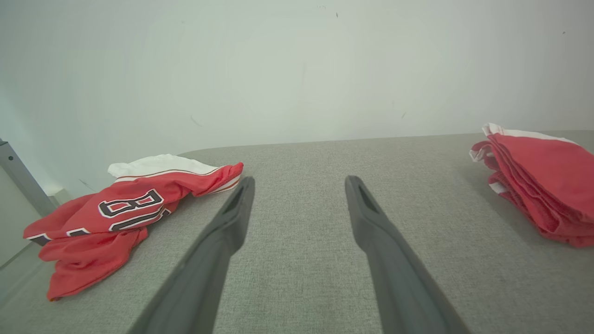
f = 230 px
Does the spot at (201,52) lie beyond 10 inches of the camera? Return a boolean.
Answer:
True
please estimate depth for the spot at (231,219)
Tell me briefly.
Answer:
Approximately 3.3 inches.
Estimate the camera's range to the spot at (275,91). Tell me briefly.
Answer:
Around 23.1 inches.
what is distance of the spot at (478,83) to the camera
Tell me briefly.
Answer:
Roughly 22.5 inches.
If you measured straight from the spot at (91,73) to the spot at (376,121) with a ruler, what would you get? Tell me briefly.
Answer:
It's about 30.5 inches.
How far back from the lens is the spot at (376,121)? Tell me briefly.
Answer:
Depth: 24.6 inches.
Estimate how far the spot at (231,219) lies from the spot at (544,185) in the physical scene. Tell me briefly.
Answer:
The distance is about 11.7 inches.
